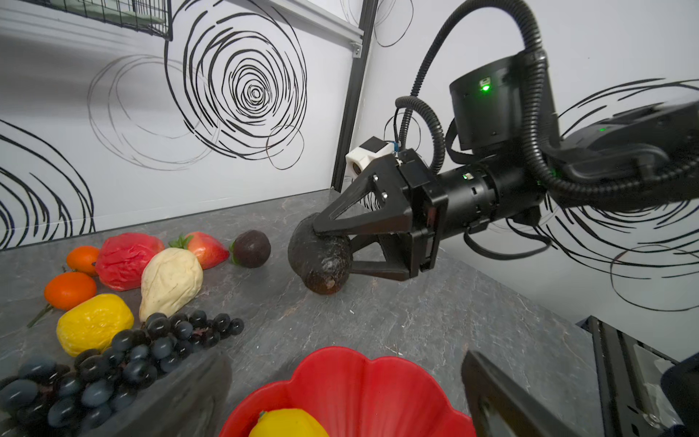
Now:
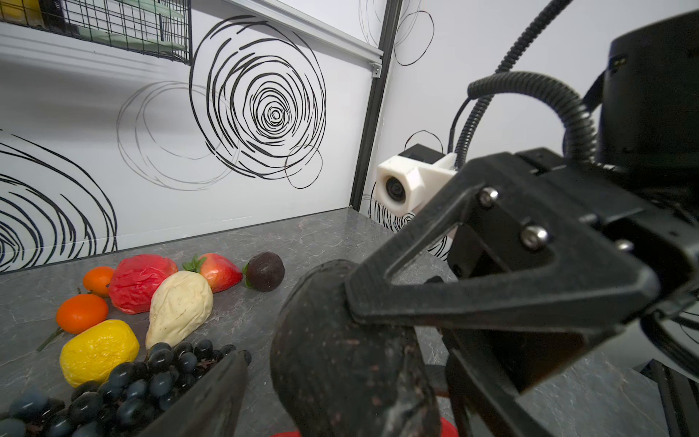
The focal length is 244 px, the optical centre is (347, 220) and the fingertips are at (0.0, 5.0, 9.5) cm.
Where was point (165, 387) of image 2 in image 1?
[166, 350]
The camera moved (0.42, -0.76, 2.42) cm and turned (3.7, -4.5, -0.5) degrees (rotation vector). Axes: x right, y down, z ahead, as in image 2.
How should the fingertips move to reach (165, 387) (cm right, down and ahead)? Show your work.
Match in image 1: (166, 350)
Lens distortion: small
Without the rotation = (166, 350) rotated by (-3.7, 4.5, 0.5) degrees = (187, 362)
Parallax in y = 362 - 387 = -25 px
Pixels from centre = 362 - 220 = 142 px
Depth = (focal length × move down - pixels from centre × move ahead) / parallax = (244 × (-0.76) - 142 × 2.42) / (-25) = (-185.44 - 343.64) / (-25) = -529.08 / (-25) = 21.2 cm
Right of the camera ≈ -15.9 cm
Down from the camera ≈ 13.5 cm
Offset = (right, down, depth) - fingertips = (-15.9, 13.5, 21.2) - (0.0, 5.0, 9.5) = (-15.9, 8.5, 11.7) cm
If I closed now, would that point be between the fingertips? no
